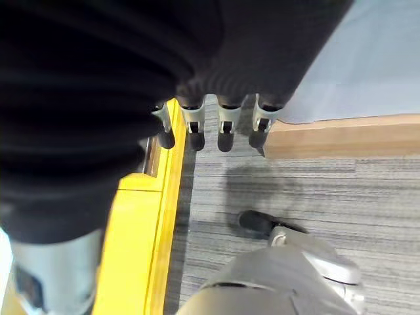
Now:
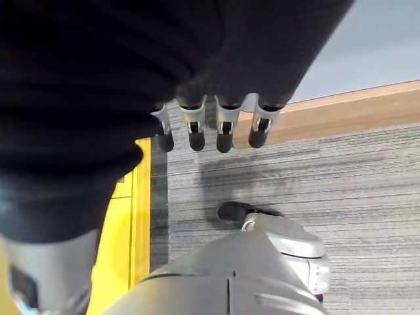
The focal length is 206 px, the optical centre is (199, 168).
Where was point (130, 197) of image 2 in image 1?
[161, 192]
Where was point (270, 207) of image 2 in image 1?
[295, 222]
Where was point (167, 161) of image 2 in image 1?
[195, 162]
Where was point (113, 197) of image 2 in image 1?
[144, 190]
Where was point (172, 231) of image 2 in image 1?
[192, 230]
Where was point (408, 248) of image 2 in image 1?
out of view
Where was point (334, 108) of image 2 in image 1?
[378, 129]
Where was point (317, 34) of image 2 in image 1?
on the gripper
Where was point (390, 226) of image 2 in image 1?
out of view
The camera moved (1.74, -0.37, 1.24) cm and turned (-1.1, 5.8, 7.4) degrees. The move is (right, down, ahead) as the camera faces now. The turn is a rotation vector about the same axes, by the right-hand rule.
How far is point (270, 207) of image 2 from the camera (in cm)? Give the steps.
In image 1: (295, 222)
Lens distortion: small
Corrected for the turn = (295, 222) rotated by (1.1, -5.8, -7.4) degrees = (276, 205)
Disparity in x = 276 - 270 = 6 px, too small to triangulate
Depth: about 54.3 cm
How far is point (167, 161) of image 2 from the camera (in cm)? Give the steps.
In image 1: (195, 162)
Lens distortion: small
Corrected for the turn = (195, 162) rotated by (1.1, -5.8, -7.4) degrees = (173, 160)
Disparity in x = 173 - 167 = 6 px, too small to triangulate
Depth: about 62.7 cm
